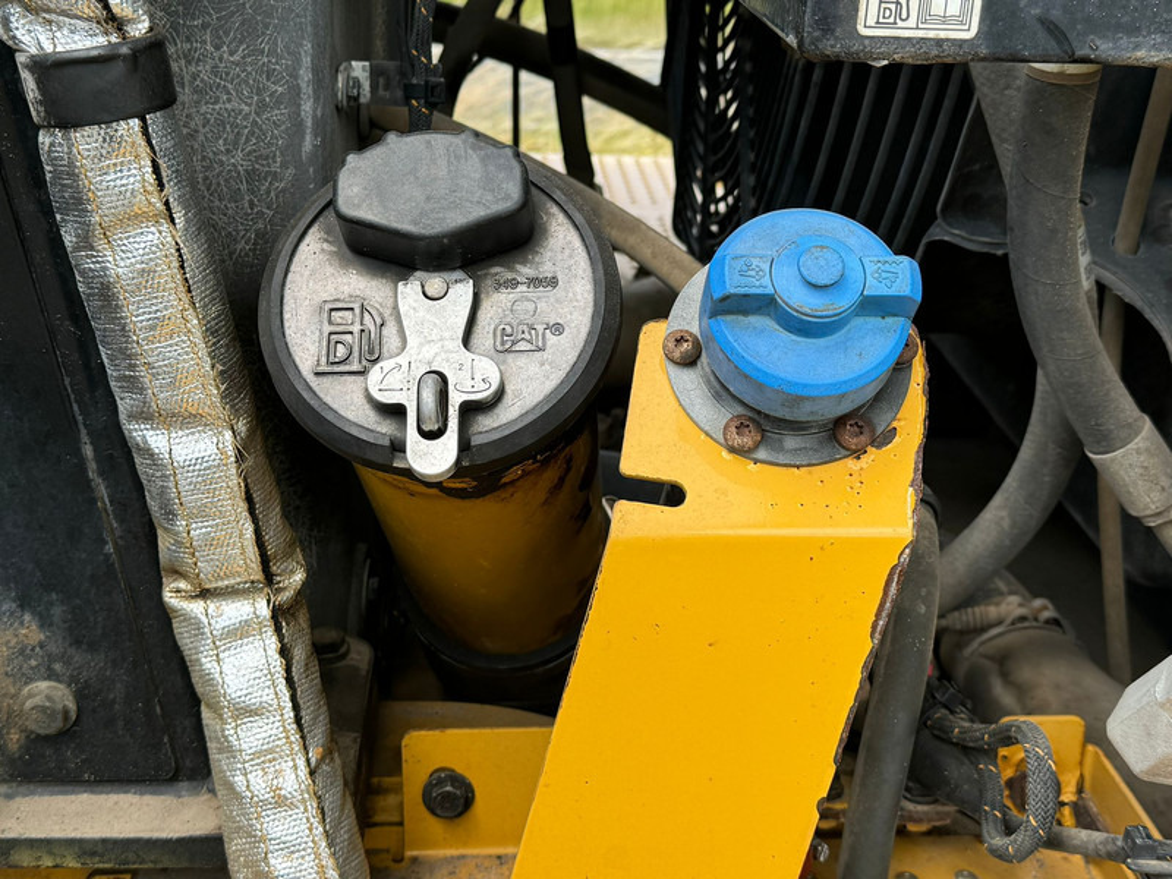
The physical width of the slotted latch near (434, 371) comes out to 2 inches.
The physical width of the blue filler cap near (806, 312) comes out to 3 inches.
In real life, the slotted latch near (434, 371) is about 3 inches long.
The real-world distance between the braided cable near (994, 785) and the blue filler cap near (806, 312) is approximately 11 inches.
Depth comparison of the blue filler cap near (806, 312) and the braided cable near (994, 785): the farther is the braided cable.
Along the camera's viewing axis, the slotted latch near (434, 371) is 25 inches out.
